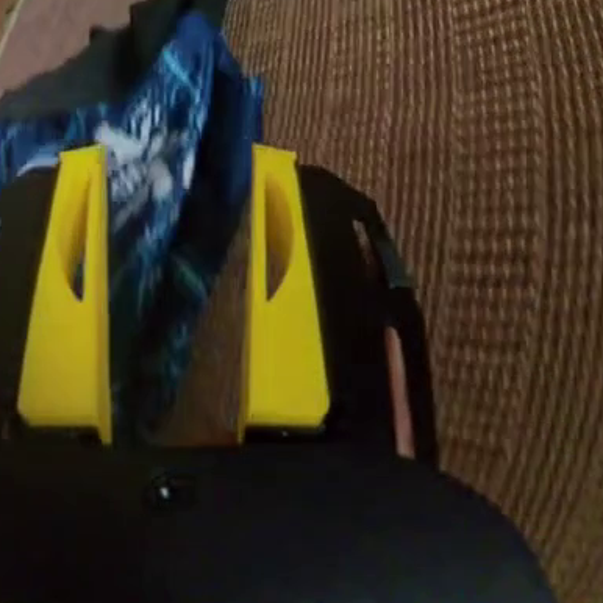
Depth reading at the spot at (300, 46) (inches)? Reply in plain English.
That's 10.4 in.
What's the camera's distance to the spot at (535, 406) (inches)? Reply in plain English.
The spot at (535, 406) sits about 7.3 in away.
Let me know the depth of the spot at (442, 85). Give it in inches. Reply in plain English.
I'd estimate 8.3 in.
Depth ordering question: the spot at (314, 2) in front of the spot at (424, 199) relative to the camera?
nope
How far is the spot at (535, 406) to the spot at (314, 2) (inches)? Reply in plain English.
~10.8 in
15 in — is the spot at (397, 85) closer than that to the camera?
yep
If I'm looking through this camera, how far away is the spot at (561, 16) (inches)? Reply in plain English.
About 6.8 in.
